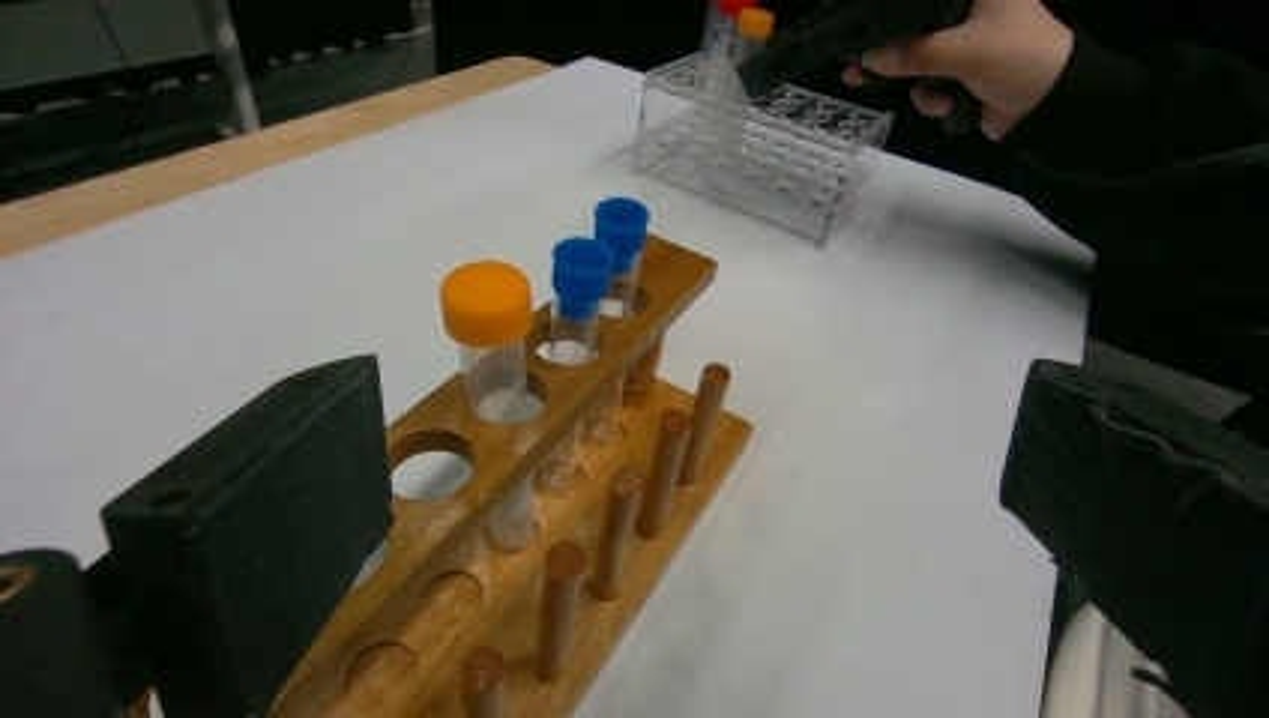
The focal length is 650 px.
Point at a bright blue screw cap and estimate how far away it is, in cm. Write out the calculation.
Location: (585, 258)
Edge pixels: (577, 319), (585, 241)
Size in pixels = √((585 - 577)² + (319 - 241)²) = 78 px
Real size ≈ 2.1 cm
Distance = focal length · real size / size in pixels = 650 · 2.1 / 78 = 17.5 cm
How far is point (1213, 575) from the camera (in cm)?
6.2
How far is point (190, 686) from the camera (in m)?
0.061
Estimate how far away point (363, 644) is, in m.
0.134
